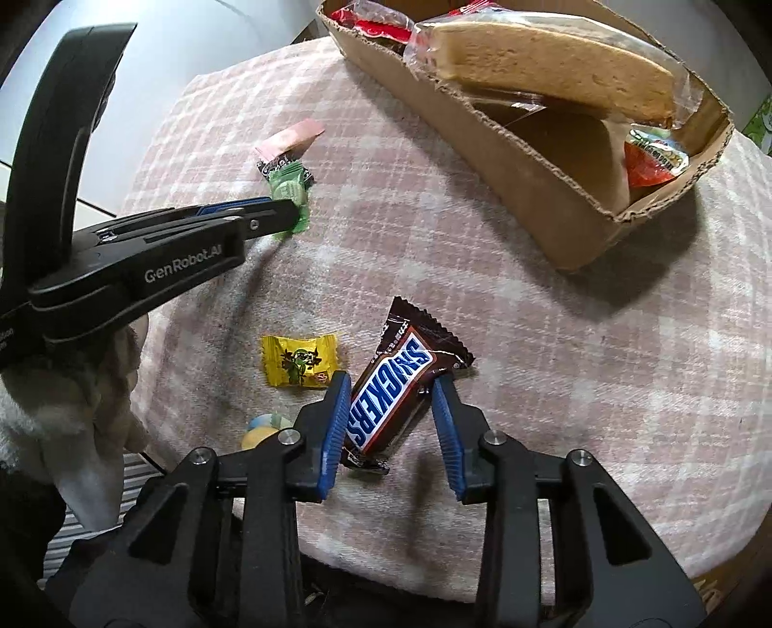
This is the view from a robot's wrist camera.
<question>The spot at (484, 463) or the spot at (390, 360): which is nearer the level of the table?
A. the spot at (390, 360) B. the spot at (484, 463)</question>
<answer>A</answer>
